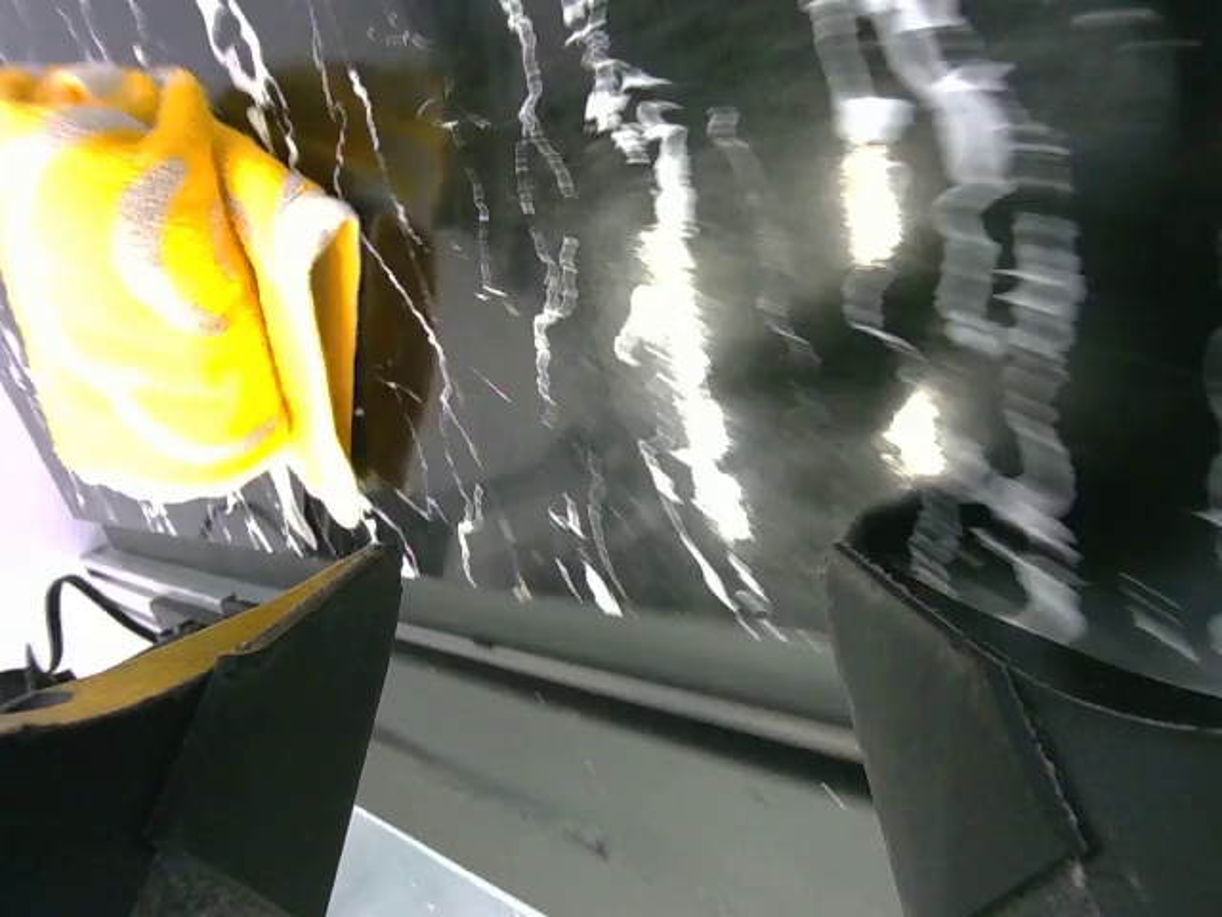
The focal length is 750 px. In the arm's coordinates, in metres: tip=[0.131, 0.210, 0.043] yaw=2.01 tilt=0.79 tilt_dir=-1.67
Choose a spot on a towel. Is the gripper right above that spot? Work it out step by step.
Towel: at (180, 272)
Going straight down, the gripper lands at: (703, 499)
Offset right in the image ~ -0.144 m
Offset up in the image ~ 0.039 m
Image right, in the arm's axes = (cos(yaw), sin(yaw)) = (cos(2.01), sin(2.01)) = (-0.425, 0.905)
Image up, in the arm's axes = (-sin(yaw), cos(yaw)) = (-0.905, -0.425)
Move = offset right * image right + offset up * image up = -0.144 * (-0.425, 0.905) + 0.039 * (-0.905, -0.425) = (0.026, -0.147) m
Target = tip + move = (0.131, 0.210) + (0.026, -0.147) = (0.157, 0.063) m
Length of the move = sqrt(0.026**2 + (-0.147)**2) = 0.149 m
Lined up (within 0.02 m)? 0.149 >= 0.02, so no
